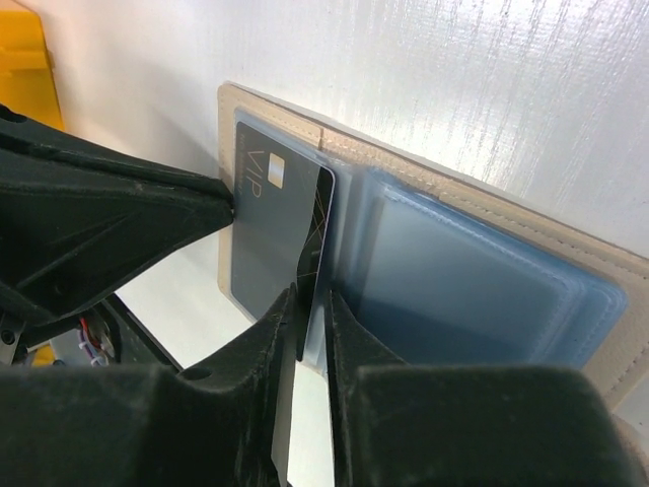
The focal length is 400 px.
Operator: What distance along the pointing axis separates the jaws from the black VIP card at (282, 188)? (Unit: centimeters)
Robot: ~2.6 cm
Operator: How far is the black VIP card at (282, 188) laterally from where the fingertips are? (Unit: centimeters)
Robot: left by 1.0 cm
Operator: If you want to line up with the card holder at (616, 273), is it a left or a right move?
Robot: right
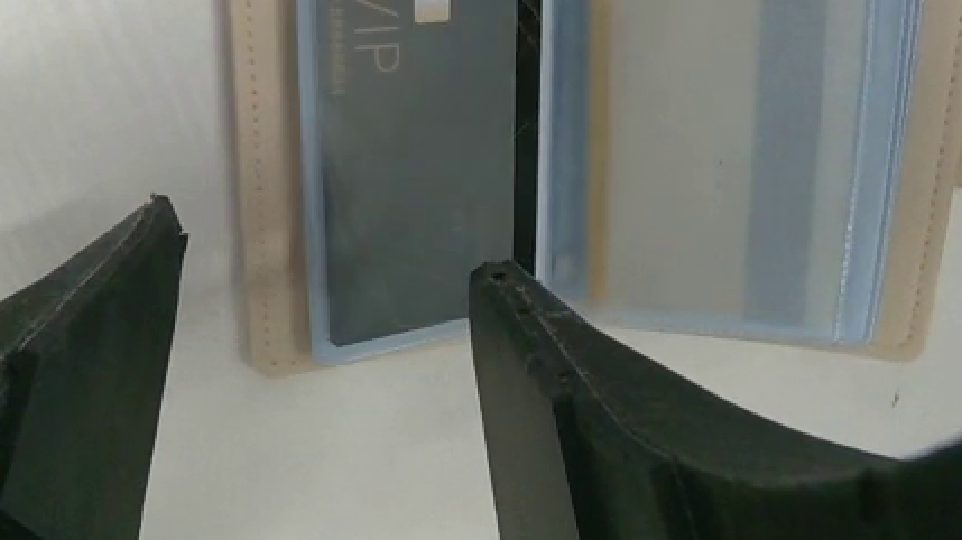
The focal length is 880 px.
Operator: What distance along the pointing axis separates the jaws from the card holder at (754, 63)? (Unit: centimeters)
Robot: ~5.1 cm
Operator: How far is the card holder at (754, 63) laterally from where the fingertips are? (Unit: centimeters)
Robot: right by 8.8 cm
Operator: If you want to line up with the black VIP card at (427, 63), is it a left or a right move?
Robot: right
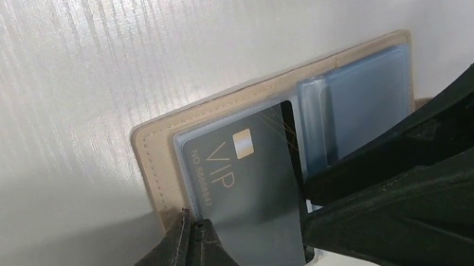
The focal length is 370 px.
Operator: What distance along the pointing axis separates the jaws from the black VIP card at (242, 181)? (Unit: centimeters)
Robot: ~1.8 cm
Operator: How far is the black VIP card at (242, 181) laterally from where the fingertips are? (Unit: centimeters)
Robot: right by 1.8 cm
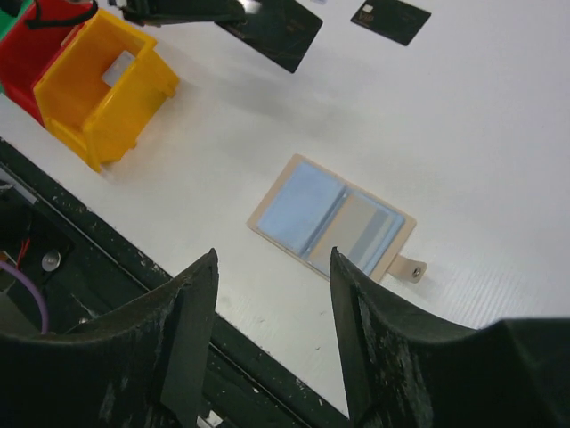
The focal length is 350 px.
Operator: What distance along the pointing axis separates the jaws from the black credit card at (281, 30)? (Unit: centimeters)
Robot: ~24.7 cm
Operator: How far is the black credit card at (281, 30) laterally from where the fingertips are? (Unit: centimeters)
Robot: right by 0.3 cm
